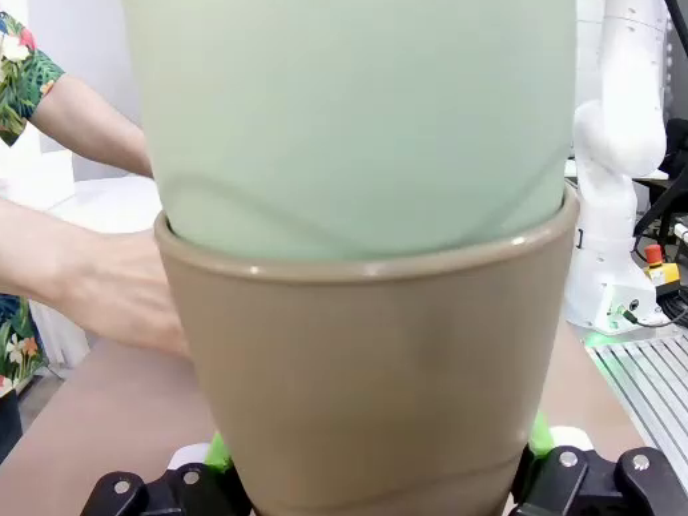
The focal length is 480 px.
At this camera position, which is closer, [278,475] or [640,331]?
[278,475]

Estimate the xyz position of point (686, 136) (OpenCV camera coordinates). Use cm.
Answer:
(213.4, -74.4, 240.4)

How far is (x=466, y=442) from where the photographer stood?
0.080 metres

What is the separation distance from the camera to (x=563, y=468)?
89 mm

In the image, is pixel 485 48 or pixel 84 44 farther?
pixel 84 44

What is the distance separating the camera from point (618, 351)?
0.740 meters

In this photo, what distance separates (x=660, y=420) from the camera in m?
0.567

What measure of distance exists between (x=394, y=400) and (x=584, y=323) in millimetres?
866

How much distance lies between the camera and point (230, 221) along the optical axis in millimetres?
66

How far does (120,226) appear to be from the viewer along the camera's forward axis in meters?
1.040

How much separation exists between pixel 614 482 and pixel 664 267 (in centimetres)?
100.0

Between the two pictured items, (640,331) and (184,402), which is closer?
(184,402)

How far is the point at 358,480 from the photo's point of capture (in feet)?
0.262

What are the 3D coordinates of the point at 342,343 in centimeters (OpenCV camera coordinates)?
(0.0, 1.2, 6.7)

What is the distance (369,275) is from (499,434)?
0.151ft

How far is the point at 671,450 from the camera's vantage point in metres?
0.509

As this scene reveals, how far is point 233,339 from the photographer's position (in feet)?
0.232

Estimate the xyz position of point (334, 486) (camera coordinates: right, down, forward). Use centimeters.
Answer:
(-0.1, 4.1, 8.1)

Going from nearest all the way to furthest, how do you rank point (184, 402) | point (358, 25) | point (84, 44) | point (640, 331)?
point (358, 25)
point (184, 402)
point (640, 331)
point (84, 44)

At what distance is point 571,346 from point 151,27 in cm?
57.6

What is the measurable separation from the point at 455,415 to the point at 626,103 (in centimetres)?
76.4

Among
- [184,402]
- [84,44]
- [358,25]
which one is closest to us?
[358,25]

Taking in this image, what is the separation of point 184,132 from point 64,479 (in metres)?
0.422
